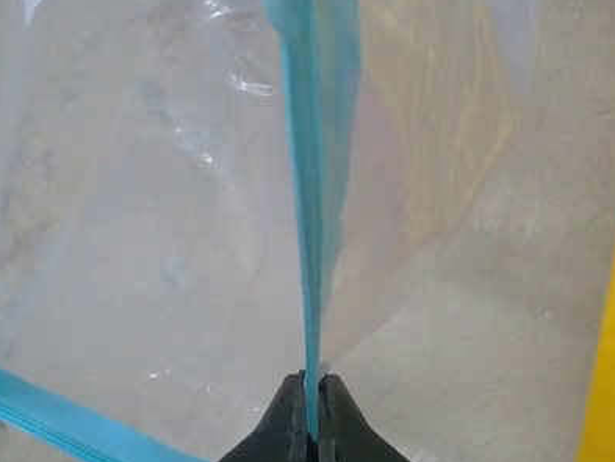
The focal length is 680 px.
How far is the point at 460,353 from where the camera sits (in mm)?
267

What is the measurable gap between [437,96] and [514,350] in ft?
0.342

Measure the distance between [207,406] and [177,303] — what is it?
0.181 ft

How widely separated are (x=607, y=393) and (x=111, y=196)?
284 mm

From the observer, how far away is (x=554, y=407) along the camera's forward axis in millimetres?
246

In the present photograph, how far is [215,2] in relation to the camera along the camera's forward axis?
1.158ft

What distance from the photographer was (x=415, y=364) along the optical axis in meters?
0.278

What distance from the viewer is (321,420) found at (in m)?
0.112

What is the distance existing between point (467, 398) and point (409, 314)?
4.1 centimetres

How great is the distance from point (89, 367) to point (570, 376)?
0.854 ft

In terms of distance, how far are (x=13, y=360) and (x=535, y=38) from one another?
0.348m

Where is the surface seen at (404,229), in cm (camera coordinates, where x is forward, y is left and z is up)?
(28.1, -4.0, 0.0)

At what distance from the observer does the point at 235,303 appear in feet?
1.083

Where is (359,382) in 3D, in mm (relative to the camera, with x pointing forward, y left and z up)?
(291, -22, -66)

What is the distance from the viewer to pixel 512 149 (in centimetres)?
26.4

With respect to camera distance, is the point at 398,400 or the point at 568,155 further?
the point at 398,400

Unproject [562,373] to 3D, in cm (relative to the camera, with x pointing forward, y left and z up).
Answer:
(24.6, -9.4, -5.3)

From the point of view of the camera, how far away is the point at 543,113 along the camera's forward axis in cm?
25.9

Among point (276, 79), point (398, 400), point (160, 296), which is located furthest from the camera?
point (160, 296)

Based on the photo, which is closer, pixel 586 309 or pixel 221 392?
pixel 586 309

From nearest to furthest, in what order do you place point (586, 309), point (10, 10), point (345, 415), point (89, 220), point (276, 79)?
point (345, 415) < point (586, 309) < point (276, 79) < point (89, 220) < point (10, 10)

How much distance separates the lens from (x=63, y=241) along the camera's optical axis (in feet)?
1.317

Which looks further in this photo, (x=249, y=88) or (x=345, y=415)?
(x=249, y=88)
